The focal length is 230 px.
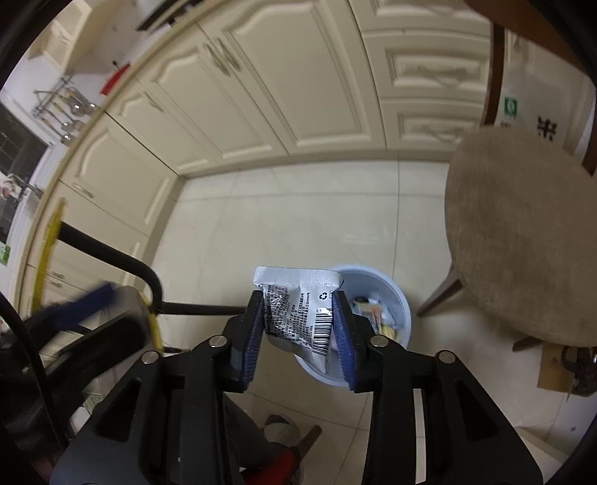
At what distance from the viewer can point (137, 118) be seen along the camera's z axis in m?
0.805

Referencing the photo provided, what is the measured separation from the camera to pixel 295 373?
2.137 ft

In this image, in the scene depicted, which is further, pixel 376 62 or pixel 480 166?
pixel 376 62

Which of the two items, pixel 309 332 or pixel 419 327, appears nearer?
pixel 309 332

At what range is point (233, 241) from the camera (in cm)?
97.4

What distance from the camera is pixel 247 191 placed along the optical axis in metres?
1.066

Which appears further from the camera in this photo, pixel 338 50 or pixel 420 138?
pixel 420 138

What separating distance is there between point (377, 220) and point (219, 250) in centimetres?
66.8

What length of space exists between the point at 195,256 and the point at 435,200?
1.048 metres

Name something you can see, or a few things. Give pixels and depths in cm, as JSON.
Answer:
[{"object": "silver wrapper", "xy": [298, 313], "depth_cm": 12.2}]

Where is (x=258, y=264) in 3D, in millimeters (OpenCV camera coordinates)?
(-148, 89, 875)

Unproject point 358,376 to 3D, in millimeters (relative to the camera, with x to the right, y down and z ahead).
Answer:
(21, 46, 67)

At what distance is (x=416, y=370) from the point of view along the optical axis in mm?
65

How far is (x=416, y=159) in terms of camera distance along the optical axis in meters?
0.767

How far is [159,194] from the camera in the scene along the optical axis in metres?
1.176

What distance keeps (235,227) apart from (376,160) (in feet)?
2.177

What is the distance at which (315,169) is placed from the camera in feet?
3.145

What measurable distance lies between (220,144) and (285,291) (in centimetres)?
101.3
